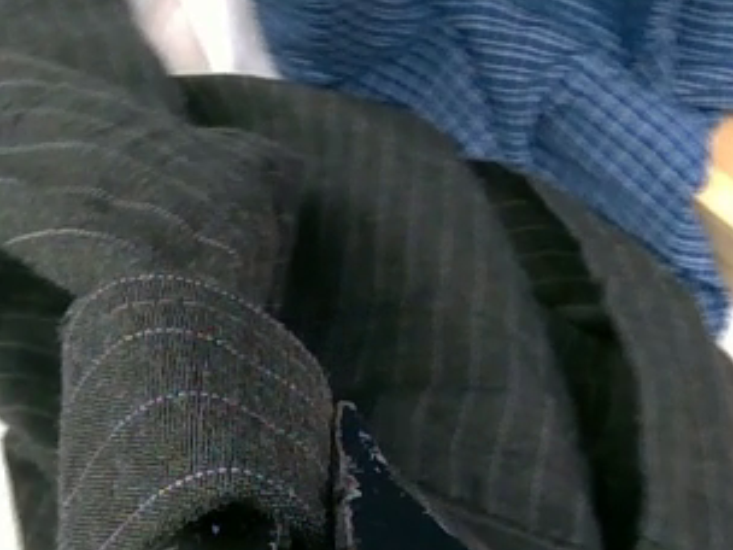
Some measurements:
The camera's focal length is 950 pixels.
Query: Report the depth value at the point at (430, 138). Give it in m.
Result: It's roughly 0.370 m from the lens.
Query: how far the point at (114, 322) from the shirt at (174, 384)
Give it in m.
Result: That's roughly 0.015 m.
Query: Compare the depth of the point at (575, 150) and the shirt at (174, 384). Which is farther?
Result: That's the point at (575, 150).
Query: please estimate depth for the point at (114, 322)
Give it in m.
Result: 0.116 m from the camera.
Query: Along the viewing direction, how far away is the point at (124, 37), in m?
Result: It's 0.381 m away.
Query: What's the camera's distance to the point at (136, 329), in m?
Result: 0.113 m from the camera.
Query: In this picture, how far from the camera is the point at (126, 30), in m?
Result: It's roughly 0.386 m from the lens.
